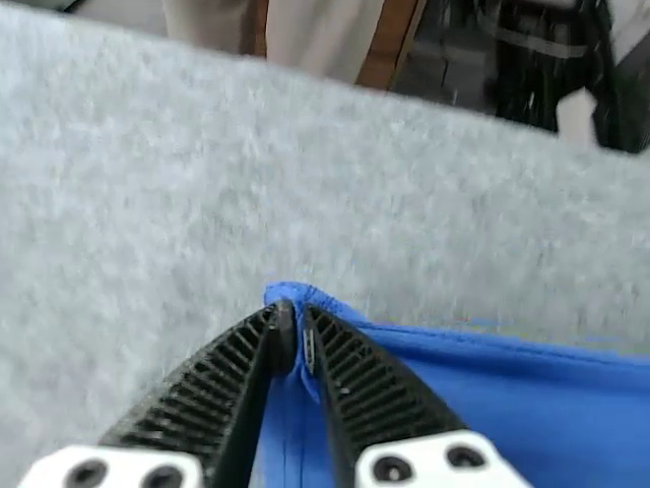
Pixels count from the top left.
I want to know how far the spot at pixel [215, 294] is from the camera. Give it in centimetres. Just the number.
24.4
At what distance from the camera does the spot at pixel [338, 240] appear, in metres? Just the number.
0.258
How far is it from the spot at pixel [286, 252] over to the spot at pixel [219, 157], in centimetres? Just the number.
7.6
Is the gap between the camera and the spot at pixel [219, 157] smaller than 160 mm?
No.
